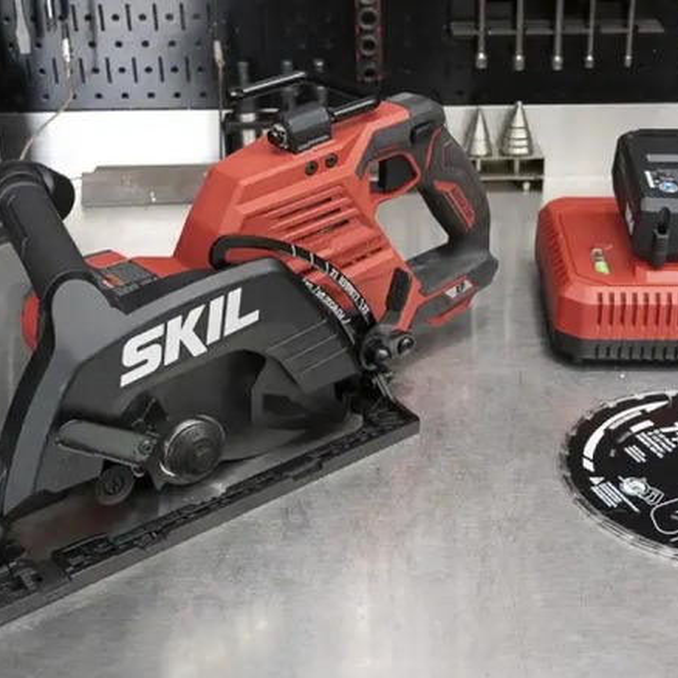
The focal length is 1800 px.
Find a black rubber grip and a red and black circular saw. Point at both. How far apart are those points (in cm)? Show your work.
Black rubber grip: pixel (440, 192), depth ≈ 126.2 cm
Red and black circular saw: pixel (335, 206), depth ≈ 117.9 cm
Difference across the image ≈ 7.1 cm
Depth difference = 126.2 − 117.9 = 8.3 cm
Total distance = √(difference across the image² + depth difference²) = √(7.1² + 8.3²) = 10.9 cm
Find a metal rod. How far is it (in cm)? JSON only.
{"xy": [291, 81], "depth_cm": 119.5}
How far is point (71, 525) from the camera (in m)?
1.11
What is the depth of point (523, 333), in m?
1.33
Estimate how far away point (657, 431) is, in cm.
119.9
